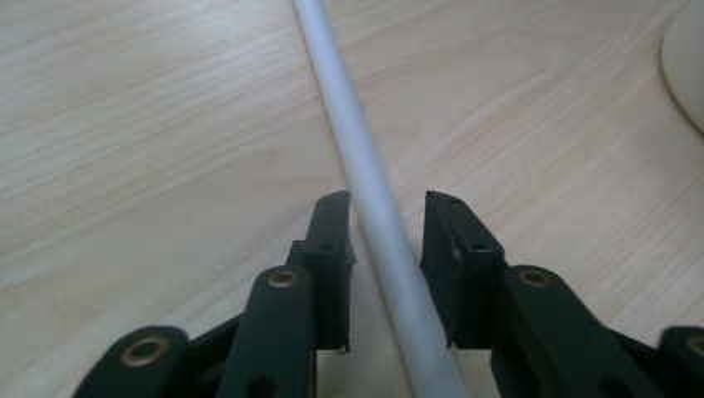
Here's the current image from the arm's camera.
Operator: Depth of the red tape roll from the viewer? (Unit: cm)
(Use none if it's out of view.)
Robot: none
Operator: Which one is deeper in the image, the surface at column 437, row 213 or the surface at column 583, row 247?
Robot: the surface at column 583, row 247
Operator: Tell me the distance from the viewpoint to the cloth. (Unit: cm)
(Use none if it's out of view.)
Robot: none
